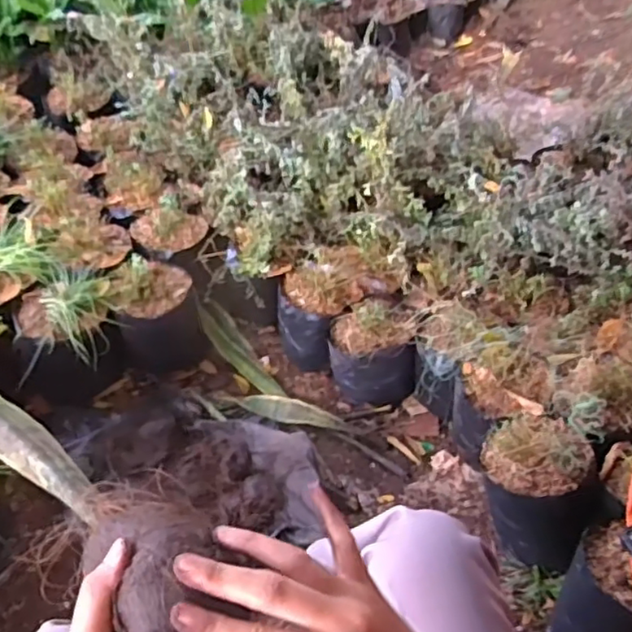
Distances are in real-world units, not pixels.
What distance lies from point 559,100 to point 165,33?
1.072 meters

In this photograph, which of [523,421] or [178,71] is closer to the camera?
[523,421]

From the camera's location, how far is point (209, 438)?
112.7 cm

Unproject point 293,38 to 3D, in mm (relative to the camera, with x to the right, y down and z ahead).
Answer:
(-42, -646, 1561)

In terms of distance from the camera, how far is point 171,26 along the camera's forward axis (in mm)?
1657

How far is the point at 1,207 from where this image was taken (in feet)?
4.265

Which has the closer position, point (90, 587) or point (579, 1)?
point (90, 587)

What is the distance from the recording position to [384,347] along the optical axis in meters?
1.096

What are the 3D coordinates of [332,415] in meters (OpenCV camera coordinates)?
(0.035, 0.180, 1.133)

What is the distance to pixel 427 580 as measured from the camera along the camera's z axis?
450 millimetres

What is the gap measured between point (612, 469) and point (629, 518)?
12.0cm

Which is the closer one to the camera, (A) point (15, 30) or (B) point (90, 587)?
(B) point (90, 587)

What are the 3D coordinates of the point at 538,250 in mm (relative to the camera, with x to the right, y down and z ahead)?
(397, -112, 1105)

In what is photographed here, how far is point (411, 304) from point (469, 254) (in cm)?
16.1

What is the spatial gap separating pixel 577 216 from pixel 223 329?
27.80 inches

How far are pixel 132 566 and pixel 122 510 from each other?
0.051 meters

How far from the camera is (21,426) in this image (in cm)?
43.8

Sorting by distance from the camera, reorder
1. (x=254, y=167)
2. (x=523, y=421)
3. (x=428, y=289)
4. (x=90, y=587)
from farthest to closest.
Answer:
1. (x=254, y=167)
2. (x=428, y=289)
3. (x=523, y=421)
4. (x=90, y=587)

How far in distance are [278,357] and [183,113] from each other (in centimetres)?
59.8

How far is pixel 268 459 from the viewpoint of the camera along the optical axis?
1070 millimetres

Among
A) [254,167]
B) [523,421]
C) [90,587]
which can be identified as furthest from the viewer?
[254,167]

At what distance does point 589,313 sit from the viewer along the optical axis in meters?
1.071

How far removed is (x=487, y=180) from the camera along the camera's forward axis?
4.204 feet
